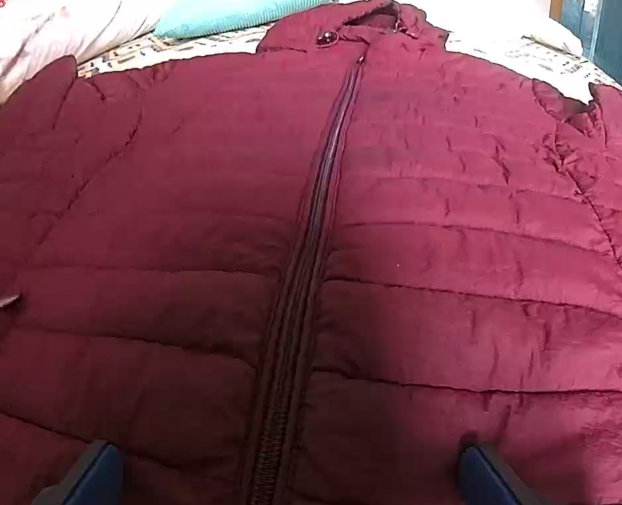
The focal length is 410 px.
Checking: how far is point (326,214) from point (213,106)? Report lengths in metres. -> 0.171
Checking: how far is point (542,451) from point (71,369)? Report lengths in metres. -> 0.155
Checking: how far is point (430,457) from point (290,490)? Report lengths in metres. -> 0.039
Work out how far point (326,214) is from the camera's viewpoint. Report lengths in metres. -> 0.176
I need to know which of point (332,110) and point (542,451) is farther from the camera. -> point (332,110)
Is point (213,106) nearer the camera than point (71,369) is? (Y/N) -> N
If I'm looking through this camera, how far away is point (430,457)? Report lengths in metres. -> 0.094
